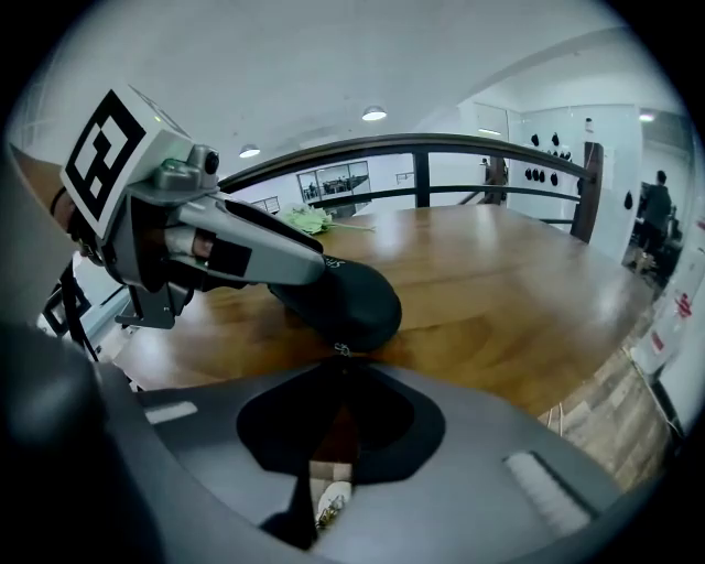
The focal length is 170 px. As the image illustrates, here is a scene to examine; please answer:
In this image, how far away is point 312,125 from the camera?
11.812 feet

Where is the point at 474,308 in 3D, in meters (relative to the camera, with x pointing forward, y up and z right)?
(0.134, -0.030, 0.117)

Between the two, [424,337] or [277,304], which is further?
[277,304]

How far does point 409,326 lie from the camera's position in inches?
5.33

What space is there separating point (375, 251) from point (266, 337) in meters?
0.21

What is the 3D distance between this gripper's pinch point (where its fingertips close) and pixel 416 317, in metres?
0.08

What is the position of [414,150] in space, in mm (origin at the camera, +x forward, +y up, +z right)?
(554, 513, 265)

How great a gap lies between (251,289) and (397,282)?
22.0 centimetres

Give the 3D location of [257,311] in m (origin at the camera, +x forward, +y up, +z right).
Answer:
(0.192, -0.043, -0.116)

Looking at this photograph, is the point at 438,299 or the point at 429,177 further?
the point at 429,177

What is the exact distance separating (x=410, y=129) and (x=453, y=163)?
8.911ft

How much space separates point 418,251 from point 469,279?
9.8 centimetres

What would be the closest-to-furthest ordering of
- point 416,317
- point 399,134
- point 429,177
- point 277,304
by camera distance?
point 416,317 < point 277,304 < point 399,134 < point 429,177

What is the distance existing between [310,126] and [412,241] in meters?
5.44

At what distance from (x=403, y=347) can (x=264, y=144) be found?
5783mm

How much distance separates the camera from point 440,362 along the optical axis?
0.334 ft

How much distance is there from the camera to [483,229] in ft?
0.97

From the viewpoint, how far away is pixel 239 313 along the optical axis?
193 mm

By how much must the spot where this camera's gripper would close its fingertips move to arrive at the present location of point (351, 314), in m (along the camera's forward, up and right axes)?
(0.005, 0.028, 0.009)

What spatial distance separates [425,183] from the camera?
61.7 centimetres

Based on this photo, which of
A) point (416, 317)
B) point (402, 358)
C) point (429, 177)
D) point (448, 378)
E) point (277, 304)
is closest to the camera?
point (448, 378)

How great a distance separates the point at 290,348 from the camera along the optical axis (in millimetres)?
136

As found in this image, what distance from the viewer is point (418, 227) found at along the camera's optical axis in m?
0.36

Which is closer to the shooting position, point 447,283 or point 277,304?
point 447,283

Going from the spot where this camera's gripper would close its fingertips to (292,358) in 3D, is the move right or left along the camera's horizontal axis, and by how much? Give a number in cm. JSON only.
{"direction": "left", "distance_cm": 4.0}

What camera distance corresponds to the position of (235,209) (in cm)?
11.5

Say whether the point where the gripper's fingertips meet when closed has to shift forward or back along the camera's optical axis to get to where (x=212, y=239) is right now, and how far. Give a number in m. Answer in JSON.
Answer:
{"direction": "back", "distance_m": 0.031}
